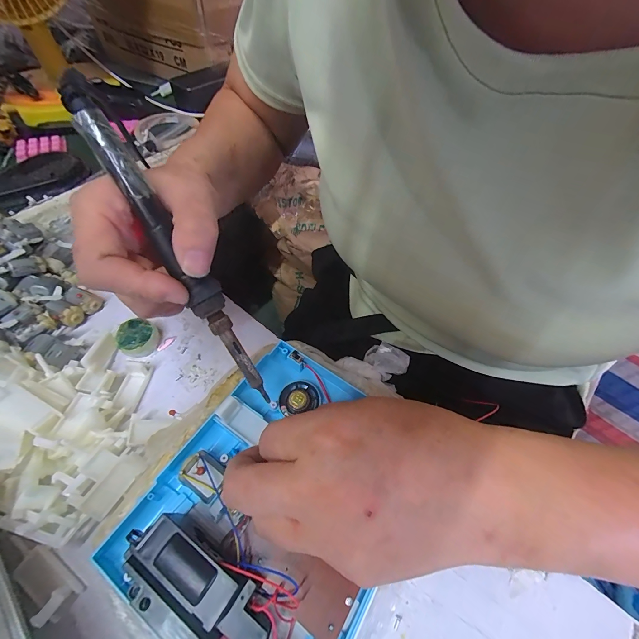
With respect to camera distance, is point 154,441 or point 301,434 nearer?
point 301,434

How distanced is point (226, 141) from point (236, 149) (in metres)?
0.010

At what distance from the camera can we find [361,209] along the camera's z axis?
0.728 ft

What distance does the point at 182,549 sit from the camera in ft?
0.469

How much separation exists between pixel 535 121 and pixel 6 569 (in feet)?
1.230

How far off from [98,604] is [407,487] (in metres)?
0.204

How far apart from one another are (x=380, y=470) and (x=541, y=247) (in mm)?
139

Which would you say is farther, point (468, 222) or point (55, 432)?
point (55, 432)

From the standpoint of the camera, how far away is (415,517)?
125 millimetres

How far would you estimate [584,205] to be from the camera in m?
0.142

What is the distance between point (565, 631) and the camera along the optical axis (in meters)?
0.182

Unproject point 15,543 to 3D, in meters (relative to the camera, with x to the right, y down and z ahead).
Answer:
(-0.186, 0.137, 0.186)

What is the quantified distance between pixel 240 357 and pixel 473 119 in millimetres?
179

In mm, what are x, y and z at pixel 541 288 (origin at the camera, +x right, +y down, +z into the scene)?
(121, -17, 166)

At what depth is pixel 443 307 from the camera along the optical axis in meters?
0.219

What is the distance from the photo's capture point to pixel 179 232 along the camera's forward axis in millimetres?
157

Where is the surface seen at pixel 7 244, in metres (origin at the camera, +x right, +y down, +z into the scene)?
(-0.290, -0.070, 0.284)

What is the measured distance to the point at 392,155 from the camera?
7.50 inches

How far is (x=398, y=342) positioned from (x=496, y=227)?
0.583 feet

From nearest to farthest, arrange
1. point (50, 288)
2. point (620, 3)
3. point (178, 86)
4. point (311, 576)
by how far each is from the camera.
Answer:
point (620, 3) < point (311, 576) < point (50, 288) < point (178, 86)

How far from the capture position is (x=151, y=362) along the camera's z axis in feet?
0.885

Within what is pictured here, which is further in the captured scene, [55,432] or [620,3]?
[55,432]

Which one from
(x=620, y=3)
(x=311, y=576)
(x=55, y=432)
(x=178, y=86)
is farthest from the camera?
(x=178, y=86)
